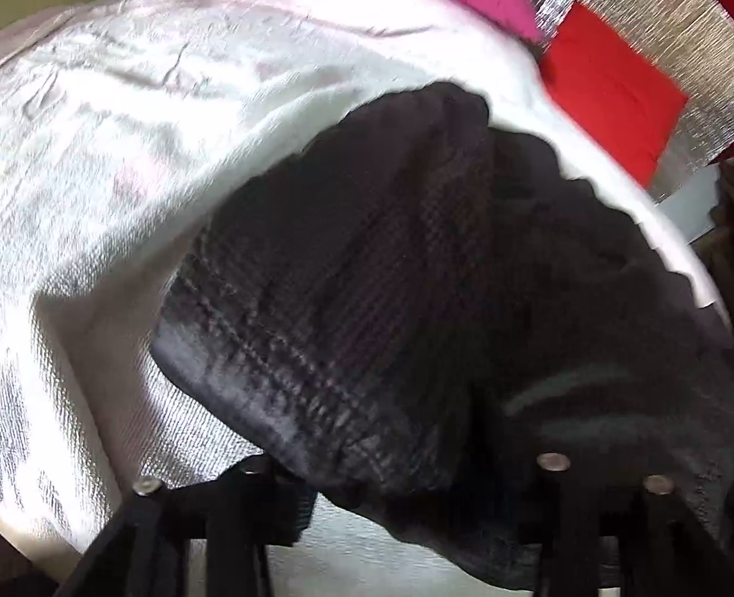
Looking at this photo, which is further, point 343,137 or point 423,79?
point 423,79

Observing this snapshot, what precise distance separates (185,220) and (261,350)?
0.092 m

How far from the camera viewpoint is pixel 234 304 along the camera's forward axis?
8.6 centimetres

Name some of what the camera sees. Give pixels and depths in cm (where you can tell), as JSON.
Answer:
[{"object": "shiny silver sheet", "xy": [666, 10]}, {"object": "red pillow", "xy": [607, 81], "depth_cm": 61.0}, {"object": "big black garment", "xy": [458, 320]}, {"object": "pale bed cover", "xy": [71, 177]}]

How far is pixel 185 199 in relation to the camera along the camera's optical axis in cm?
14.4

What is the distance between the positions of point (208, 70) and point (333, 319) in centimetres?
24.7

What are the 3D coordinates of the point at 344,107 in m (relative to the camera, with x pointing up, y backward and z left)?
(0.140, -0.244, 0.019)

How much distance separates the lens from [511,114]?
426 mm

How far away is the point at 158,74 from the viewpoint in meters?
0.206

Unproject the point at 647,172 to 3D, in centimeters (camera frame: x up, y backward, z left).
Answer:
(31.0, -65.7, -67.0)

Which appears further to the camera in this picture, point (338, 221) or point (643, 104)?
point (643, 104)

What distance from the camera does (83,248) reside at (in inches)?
4.70

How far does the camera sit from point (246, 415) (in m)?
0.084

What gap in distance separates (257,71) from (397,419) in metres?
0.268

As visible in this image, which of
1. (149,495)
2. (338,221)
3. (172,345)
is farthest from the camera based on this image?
(338,221)

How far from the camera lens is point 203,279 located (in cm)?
8.9

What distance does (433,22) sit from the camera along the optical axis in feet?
1.392

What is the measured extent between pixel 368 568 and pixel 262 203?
0.446ft
